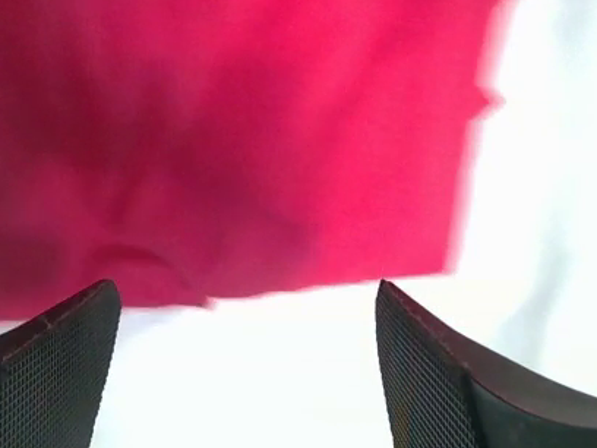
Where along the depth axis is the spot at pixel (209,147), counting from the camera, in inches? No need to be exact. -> About 8 in.
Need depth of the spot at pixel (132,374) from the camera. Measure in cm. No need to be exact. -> I'd say 22 cm.
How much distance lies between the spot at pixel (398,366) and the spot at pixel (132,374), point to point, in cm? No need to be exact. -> Straight line: 13 cm.
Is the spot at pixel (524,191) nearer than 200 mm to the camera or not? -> Nope.
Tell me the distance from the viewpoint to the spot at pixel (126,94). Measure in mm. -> Around 173 mm.
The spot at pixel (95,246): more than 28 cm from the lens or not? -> Nope.
